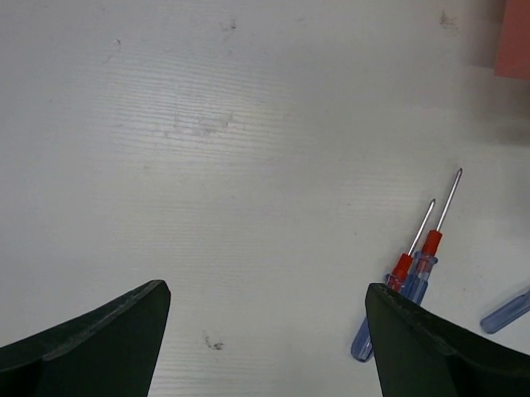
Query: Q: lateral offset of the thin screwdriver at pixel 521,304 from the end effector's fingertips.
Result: 0.229 m right
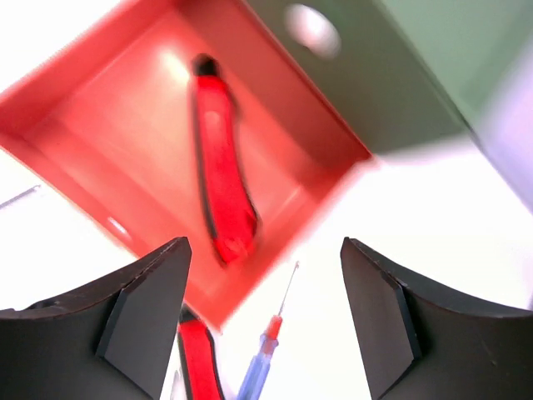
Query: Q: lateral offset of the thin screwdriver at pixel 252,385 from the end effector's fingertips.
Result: 0.011 m left
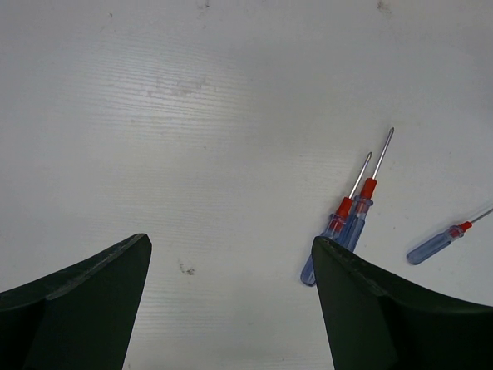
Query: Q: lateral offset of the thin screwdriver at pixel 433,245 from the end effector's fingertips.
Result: 0.221 m right
